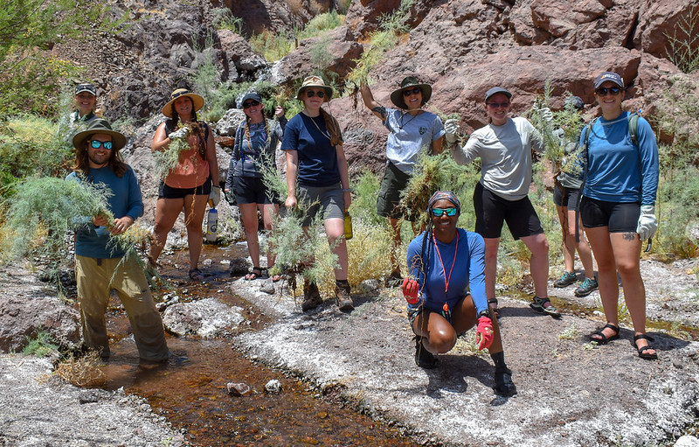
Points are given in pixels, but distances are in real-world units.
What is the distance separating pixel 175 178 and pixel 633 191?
14.6ft

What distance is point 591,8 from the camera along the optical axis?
9.70 meters

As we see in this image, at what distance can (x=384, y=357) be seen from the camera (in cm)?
430

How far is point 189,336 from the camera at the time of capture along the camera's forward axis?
17.1ft

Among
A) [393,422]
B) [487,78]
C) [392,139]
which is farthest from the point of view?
[487,78]

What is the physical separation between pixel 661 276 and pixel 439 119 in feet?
9.76

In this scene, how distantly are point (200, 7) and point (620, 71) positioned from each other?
1046 cm

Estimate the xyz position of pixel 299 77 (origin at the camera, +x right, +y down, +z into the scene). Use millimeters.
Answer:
(-1116, -3242, 12930)

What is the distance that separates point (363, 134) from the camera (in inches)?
364

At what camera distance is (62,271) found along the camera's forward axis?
6.44m

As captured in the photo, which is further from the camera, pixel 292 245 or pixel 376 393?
pixel 292 245

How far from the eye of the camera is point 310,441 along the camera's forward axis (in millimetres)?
3420

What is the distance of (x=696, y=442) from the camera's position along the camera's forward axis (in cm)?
322

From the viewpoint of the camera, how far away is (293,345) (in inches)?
186

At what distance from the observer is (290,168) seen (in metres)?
5.17

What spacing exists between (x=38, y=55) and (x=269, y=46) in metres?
11.6

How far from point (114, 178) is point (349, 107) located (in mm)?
6047

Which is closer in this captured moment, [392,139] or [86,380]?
[86,380]

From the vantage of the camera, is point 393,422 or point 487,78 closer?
point 393,422

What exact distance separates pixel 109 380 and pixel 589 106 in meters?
8.24

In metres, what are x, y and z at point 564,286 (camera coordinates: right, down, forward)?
(2.30, 0.67, 6.21)

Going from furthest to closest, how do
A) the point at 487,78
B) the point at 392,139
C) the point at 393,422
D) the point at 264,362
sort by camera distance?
1. the point at 487,78
2. the point at 392,139
3. the point at 264,362
4. the point at 393,422

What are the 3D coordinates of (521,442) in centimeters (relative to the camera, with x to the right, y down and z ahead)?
(96, 122, 325)
